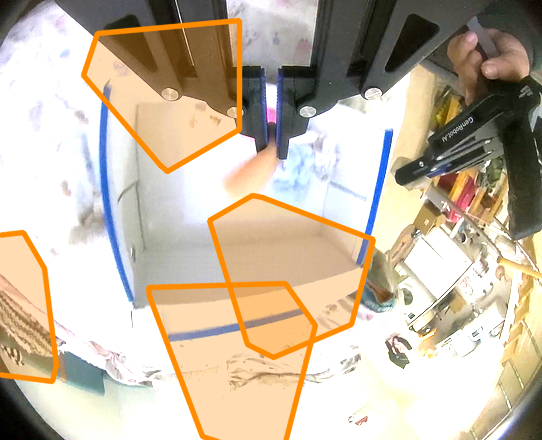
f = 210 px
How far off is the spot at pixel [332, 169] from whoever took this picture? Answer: The camera is separated from the spot at pixel [332, 169] by 36.9 cm.
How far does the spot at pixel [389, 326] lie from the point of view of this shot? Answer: The spot at pixel [389, 326] sits 71.0 cm from the camera.
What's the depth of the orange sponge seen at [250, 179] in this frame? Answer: The orange sponge seen at [250, 179] is at a depth of 11.4 cm.
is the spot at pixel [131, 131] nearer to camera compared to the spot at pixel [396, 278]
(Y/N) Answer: Y
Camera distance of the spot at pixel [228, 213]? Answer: The photo places the spot at pixel [228, 213] at a depth of 32.0 cm.
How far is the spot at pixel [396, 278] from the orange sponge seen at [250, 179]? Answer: Going straight from the spot at pixel [396, 278] to the orange sponge seen at [250, 179] covers 110.0 cm.
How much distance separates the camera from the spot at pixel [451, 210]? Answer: The camera's distance to the spot at pixel [451, 210] comes out to 146.9 cm.
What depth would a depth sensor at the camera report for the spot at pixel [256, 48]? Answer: The spot at pixel [256, 48] lies at roughly 21.9 cm from the camera.
